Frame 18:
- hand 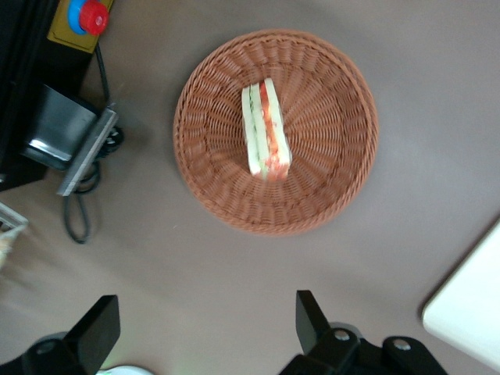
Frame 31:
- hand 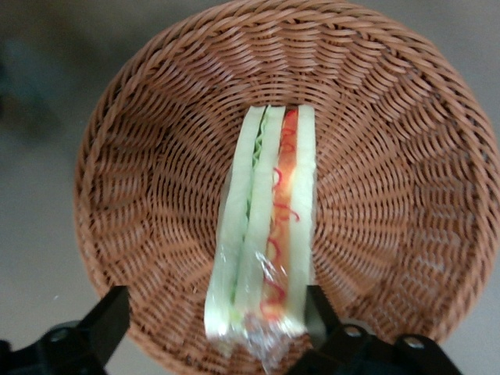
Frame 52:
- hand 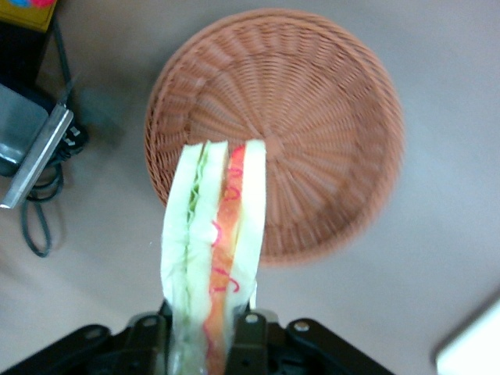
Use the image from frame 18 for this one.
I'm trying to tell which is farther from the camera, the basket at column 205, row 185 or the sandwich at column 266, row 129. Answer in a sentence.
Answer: Of the pair the basket at column 205, row 185 and the sandwich at column 266, row 129, the one farther out is the basket.
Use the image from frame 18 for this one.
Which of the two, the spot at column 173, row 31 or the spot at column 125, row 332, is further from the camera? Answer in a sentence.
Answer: Of the spot at column 173, row 31 and the spot at column 125, row 332, the one farther from the camera is the spot at column 125, row 332.
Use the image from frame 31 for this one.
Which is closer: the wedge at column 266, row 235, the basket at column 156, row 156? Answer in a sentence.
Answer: Of the basket at column 156, row 156 and the wedge at column 266, row 235, the one nearer the lens is the wedge.
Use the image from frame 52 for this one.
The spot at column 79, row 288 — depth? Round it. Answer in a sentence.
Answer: The range from the camera to the spot at column 79, row 288 is 20 in.
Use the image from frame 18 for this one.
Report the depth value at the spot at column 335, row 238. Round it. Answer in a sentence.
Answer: The distance between the camera and the spot at column 335, row 238 comes out to 21 in.
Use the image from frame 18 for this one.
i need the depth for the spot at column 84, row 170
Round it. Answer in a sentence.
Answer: Relative to the camera, the spot at column 84, row 170 sits at a depth of 18 in.
